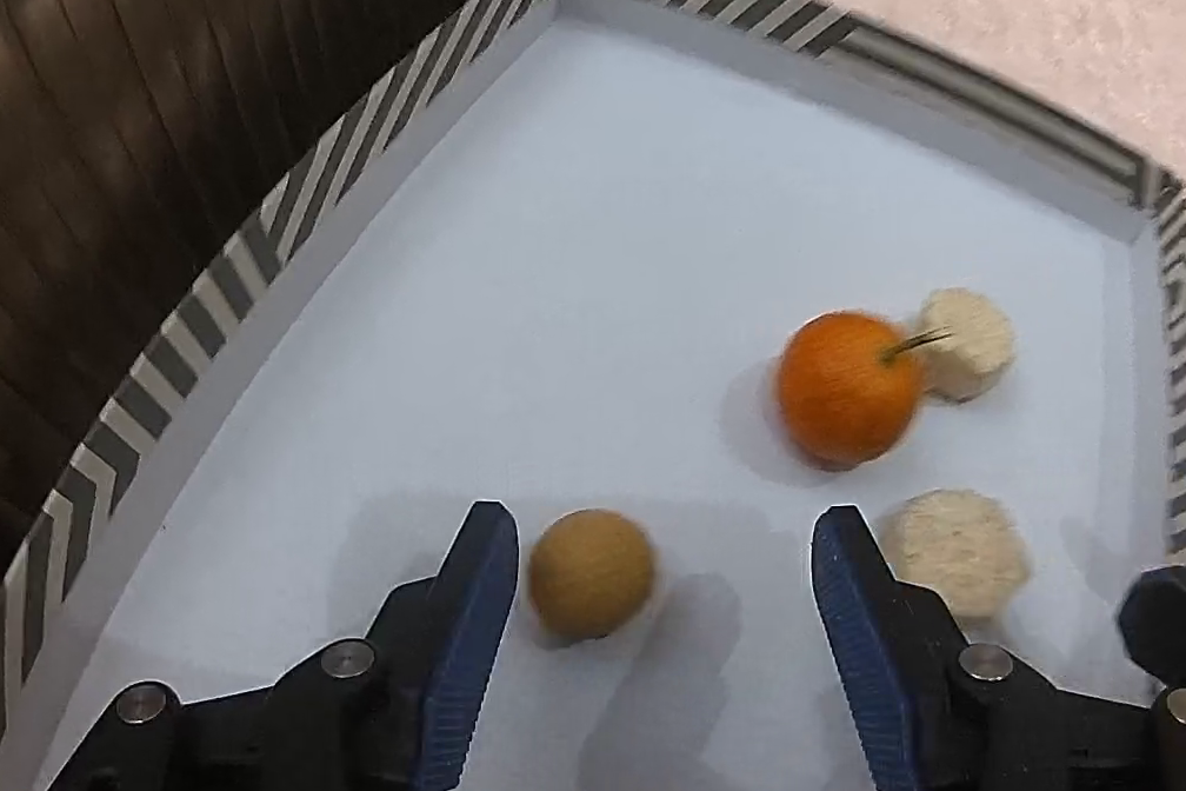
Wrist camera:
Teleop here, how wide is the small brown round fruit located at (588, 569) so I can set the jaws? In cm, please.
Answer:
2.5 cm
